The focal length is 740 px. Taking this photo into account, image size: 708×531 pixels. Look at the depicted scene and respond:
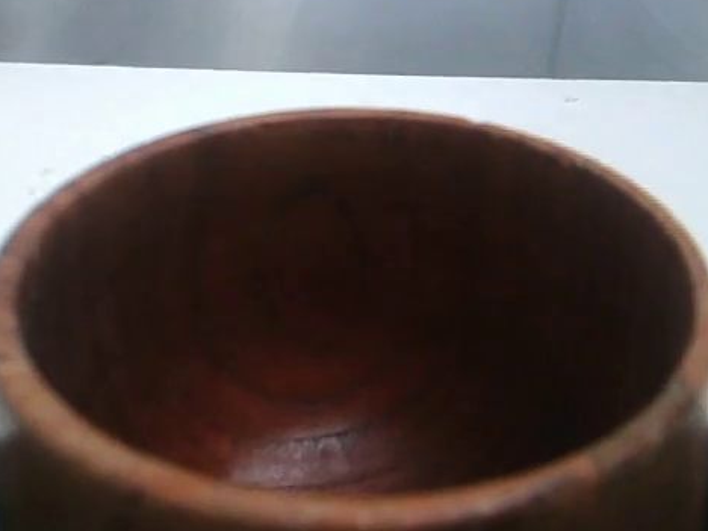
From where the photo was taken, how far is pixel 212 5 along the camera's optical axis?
50.8 cm

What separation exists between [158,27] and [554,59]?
0.908ft

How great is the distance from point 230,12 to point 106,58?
0.368 feet

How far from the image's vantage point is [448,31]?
479 millimetres

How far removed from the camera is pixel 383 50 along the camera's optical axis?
49.5cm

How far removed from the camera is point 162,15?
523 mm

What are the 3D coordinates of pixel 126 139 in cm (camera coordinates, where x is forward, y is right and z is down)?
(25.7, -7.9, -4.4)

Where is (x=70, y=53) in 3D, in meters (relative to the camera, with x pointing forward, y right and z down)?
(0.559, -0.216, -0.161)

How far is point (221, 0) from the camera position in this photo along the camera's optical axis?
0.51 meters

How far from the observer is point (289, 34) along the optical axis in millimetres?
505

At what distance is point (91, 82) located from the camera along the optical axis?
0.955 ft

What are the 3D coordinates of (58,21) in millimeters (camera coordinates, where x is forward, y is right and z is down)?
(546, -220, -181)

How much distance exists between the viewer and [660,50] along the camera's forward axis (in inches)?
16.64

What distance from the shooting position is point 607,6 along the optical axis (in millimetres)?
433

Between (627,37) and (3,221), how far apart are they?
1.174ft
